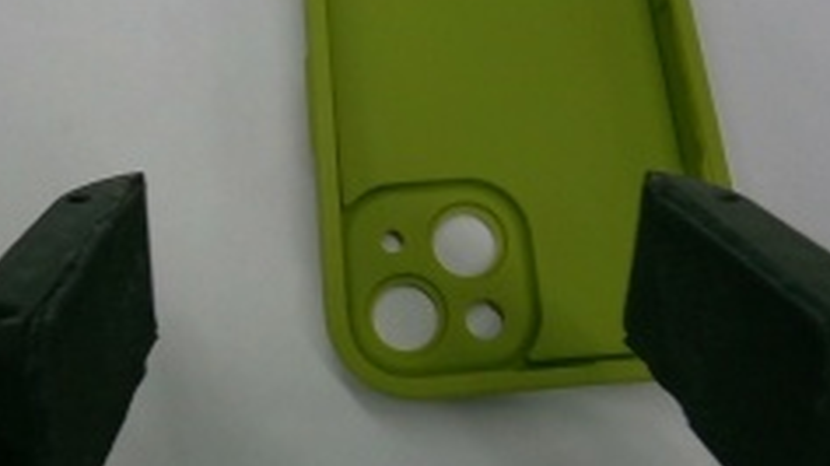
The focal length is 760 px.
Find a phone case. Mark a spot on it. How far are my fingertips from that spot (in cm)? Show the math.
Where the fingertips would meet: pixel (388, 218), depth ≈ 11.2 cm
Phone case: pixel (506, 71), depth ≈ 15.7 cm
Ahead = object depth - fingertip depth = 15.7 - 11.2 = 4.5 cm
Right of the fingertips ≈ 2.8 cm
Down from the fingertips ≈ -2.7 cm
Total distance = √(ahead² + right² + down²) = √(4.5² + 2.8² + (-2.7)²) = 5.9 cm
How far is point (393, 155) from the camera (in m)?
0.152
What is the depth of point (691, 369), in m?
0.086
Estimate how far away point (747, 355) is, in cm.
7.5
